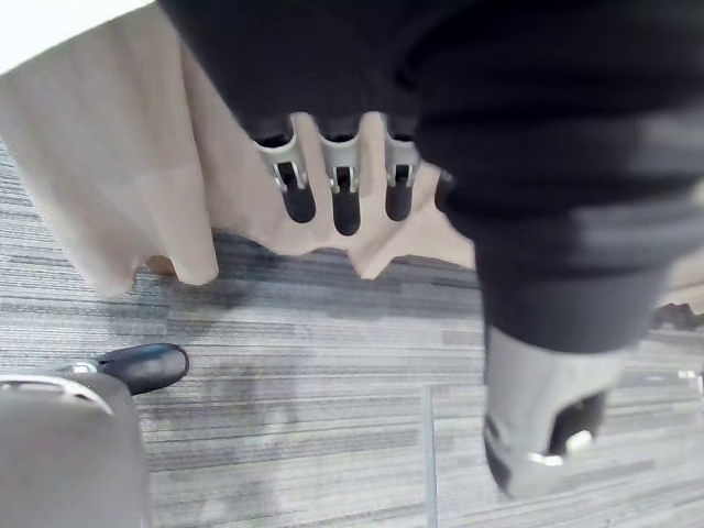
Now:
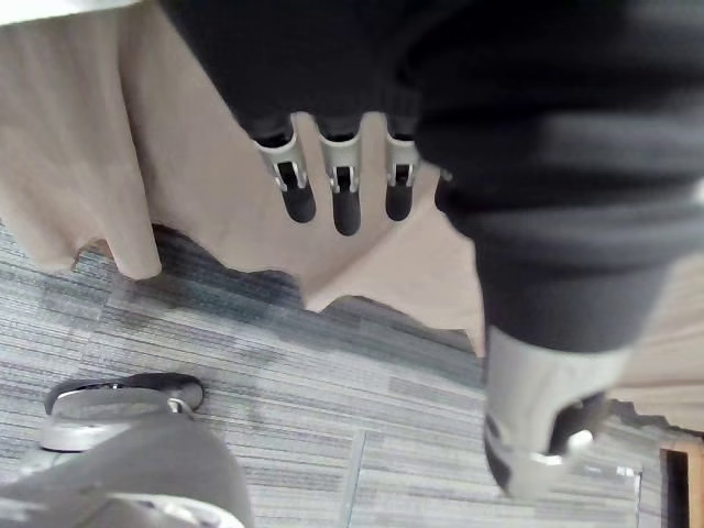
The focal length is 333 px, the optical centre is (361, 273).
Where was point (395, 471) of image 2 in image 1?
[466, 416]
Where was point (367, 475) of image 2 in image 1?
[441, 425]
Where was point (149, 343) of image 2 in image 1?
[216, 345]
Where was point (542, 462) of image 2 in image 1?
on the gripper
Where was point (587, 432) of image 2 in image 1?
on the gripper
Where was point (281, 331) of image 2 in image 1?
[330, 309]
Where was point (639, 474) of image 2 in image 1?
[700, 374]
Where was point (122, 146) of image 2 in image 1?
[185, 150]
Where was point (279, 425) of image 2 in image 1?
[351, 395]
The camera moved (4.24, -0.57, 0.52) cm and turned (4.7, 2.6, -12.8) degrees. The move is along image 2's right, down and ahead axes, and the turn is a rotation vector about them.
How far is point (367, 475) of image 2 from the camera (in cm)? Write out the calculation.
Same point in image 1: (441, 425)
Lens distortion: small
With the camera's turn undone = (441, 425) rotated by (-4.7, -2.6, 12.8) degrees = (389, 471)
Parallax in x = 389 - 367 = 22 px
Pixels from centre = 389 - 361 = 28 px
Depth = (focal length * move right - pixels from centre * move ahead) / parallax = (333 * 4.24 - 28 * 0.52) / 22 = (1411.92 - 14.56) / 22 = 1397.36 / 22 = 63.5 cm
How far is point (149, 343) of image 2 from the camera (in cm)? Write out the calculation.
Same point in image 1: (216, 345)
Lens distortion: small
With the camera's turn undone = (216, 345) rotated by (-4.7, -2.6, 12.8) degrees = (179, 339)
Parallax in x = 179 - 149 = 30 px
Pixels from centre = 179 - 361 = -182 px
Depth = (focal length * move right - pixels from centre * move ahead) / parallax = (333 * 4.24 - (-182) * 0.52) / 30 = (1411.92 - (-94.64)) / 30 = 1506.56 / 30 = 50.2 cm
